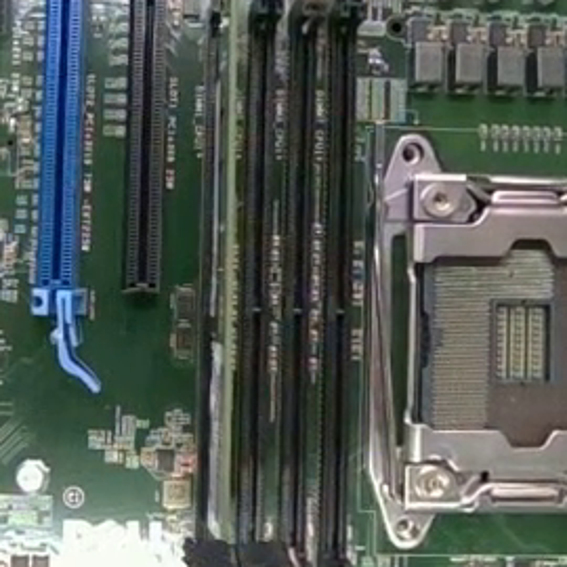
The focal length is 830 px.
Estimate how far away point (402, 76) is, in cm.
21.0
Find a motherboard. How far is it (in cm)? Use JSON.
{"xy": [250, 150], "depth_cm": 20.8}
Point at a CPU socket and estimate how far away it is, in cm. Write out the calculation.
Pixel: (526, 391)
Opposite edges: (528, 510), (531, 176)
Apparent size = sqrt((531 - 528)^2 + (510 - 176)^2) = 334 px
Actual size ≈ 8.3 cm
Distance = focal length * actual size / apparent size = 830 * 8.3 / 334 = 20.6 cm
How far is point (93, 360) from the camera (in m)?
0.205
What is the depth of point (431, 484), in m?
0.203
